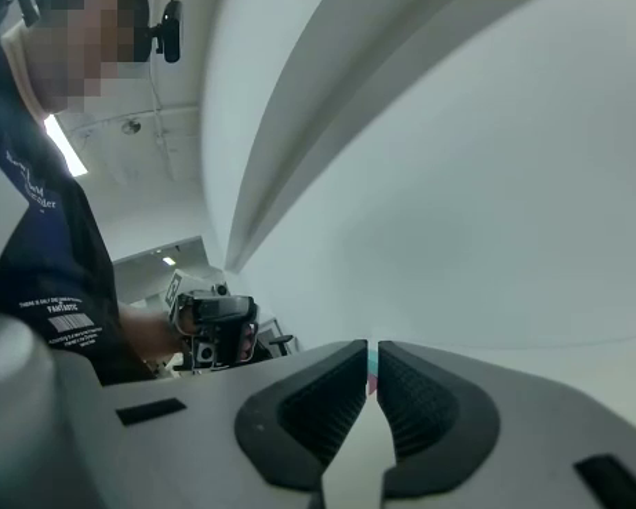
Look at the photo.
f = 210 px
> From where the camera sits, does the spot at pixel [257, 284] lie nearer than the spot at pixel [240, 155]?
No
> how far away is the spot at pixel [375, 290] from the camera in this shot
It's roughly 0.566 m from the lens.
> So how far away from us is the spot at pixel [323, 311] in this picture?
About 0.917 m from the camera.
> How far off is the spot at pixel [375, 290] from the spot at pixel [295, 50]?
That's roughly 0.599 m.
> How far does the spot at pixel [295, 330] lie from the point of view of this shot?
The camera is 1.432 m from the spot at pixel [295, 330].
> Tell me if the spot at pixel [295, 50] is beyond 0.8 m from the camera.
No
